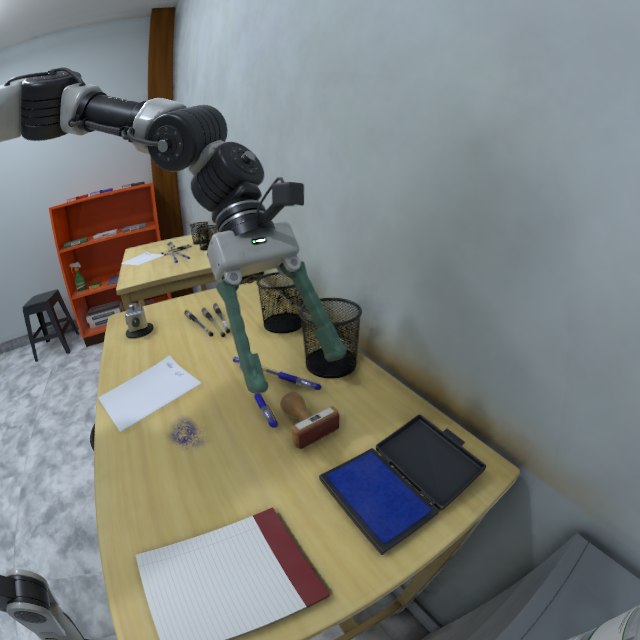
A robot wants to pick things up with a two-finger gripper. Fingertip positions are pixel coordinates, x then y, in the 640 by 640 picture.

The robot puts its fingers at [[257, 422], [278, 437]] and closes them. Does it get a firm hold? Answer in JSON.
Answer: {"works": false, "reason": "misses"}

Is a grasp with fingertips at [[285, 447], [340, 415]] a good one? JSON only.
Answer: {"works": true}

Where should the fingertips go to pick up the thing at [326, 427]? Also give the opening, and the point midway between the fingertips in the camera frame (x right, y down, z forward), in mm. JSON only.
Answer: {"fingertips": [[286, 446], [345, 423]], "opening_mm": 78, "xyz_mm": [-4, 137, 359]}

